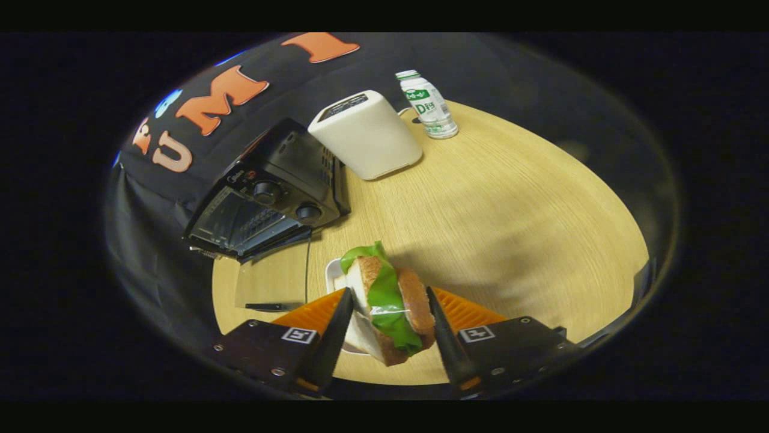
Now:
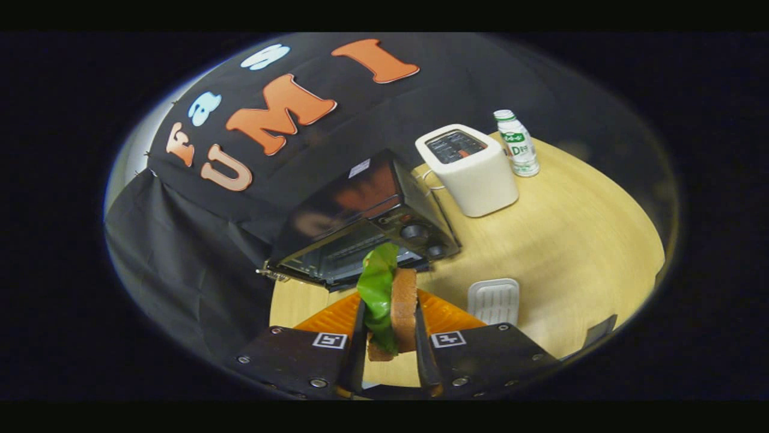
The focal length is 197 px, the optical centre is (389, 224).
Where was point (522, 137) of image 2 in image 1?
[427, 94]
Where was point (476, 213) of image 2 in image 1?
[368, 175]
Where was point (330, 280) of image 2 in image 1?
[241, 252]
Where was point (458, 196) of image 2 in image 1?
[341, 156]
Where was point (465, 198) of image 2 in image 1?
[349, 157]
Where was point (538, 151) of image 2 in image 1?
[459, 113]
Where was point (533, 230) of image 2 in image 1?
[433, 194]
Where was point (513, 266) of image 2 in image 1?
[402, 235]
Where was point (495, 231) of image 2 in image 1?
[387, 195]
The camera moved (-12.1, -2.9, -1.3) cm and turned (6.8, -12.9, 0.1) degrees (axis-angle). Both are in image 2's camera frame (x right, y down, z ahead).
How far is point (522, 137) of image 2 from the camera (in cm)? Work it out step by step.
Same point in image 1: (427, 94)
Lens distortion: too large to triangulate
Depth by eye: about 25.5 cm
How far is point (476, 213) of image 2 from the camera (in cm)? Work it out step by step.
Same point in image 1: (368, 175)
Lens distortion: too large to triangulate
Depth by eye: about 33.2 cm
